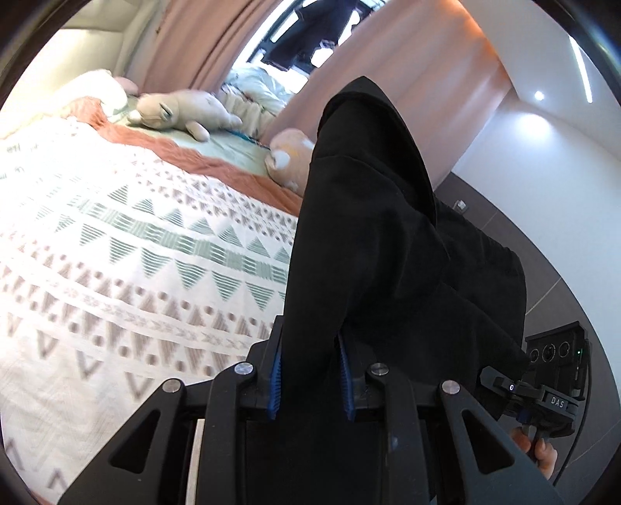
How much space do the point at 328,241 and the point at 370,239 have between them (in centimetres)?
2.1

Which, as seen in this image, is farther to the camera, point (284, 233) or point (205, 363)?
point (284, 233)

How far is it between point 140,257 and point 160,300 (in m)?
0.108

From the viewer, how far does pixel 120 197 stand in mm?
426

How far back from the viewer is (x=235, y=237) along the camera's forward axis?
60.3 cm

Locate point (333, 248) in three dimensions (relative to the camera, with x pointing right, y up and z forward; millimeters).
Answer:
(11, 7, 101)

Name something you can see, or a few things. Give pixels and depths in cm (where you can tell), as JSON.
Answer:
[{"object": "black garment", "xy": [372, 249]}, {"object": "patterned bedspread", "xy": [127, 249], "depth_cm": 36.8}]

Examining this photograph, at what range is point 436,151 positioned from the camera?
5.455 ft

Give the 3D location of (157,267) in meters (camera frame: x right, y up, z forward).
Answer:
(-0.287, -0.008, 0.390)

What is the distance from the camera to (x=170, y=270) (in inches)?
16.12

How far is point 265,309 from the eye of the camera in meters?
0.502

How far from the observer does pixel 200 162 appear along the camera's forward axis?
0.759 metres

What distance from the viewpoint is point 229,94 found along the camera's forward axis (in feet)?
3.917

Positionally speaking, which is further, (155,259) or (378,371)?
(155,259)

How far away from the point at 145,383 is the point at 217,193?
1.926 ft

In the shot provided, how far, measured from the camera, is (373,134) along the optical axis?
0.405ft

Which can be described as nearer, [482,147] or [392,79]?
[392,79]

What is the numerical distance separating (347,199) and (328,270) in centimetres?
3.5
